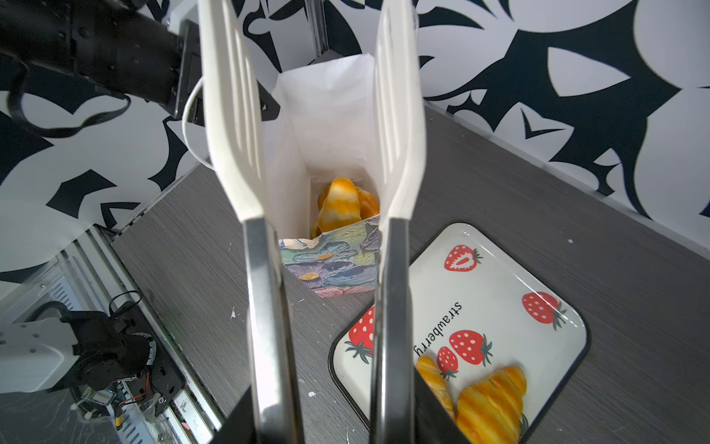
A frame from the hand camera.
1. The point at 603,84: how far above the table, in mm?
160 millimeters
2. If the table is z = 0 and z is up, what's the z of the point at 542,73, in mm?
144 millimeters
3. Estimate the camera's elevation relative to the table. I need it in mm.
461 millimeters
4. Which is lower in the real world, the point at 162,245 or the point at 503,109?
the point at 162,245
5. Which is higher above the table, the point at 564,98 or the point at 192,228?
the point at 564,98
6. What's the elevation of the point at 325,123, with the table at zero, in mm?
187 millimeters
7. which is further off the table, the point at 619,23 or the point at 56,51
the point at 56,51
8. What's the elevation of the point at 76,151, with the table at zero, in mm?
133 millimeters
